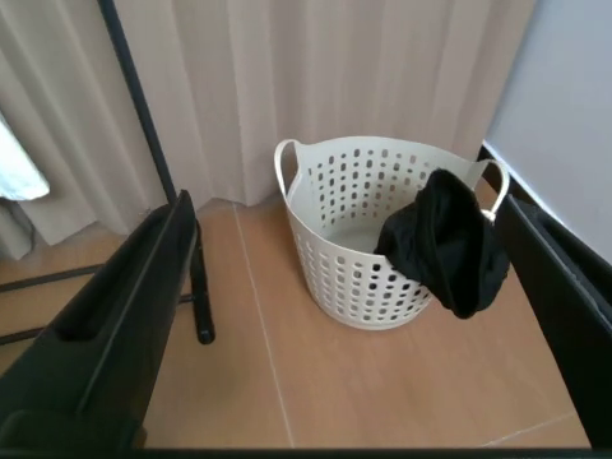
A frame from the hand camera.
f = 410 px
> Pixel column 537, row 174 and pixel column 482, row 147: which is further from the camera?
pixel column 482, row 147
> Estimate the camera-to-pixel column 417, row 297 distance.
85.4 centimetres
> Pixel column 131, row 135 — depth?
101.7 centimetres
